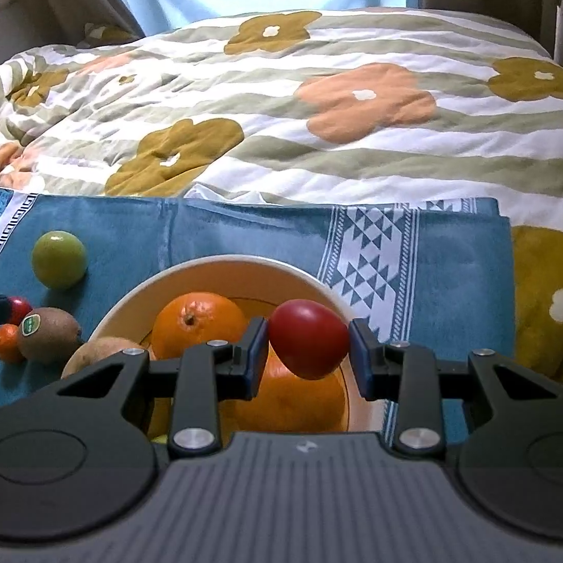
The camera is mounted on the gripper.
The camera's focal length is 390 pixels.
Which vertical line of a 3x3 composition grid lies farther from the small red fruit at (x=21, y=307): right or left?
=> right
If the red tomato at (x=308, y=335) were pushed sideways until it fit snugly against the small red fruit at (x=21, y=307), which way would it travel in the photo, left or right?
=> left
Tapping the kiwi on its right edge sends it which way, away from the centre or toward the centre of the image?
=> away from the centre
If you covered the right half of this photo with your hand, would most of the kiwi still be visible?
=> yes
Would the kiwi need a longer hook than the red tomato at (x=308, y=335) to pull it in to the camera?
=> yes
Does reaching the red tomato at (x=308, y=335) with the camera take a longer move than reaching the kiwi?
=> no
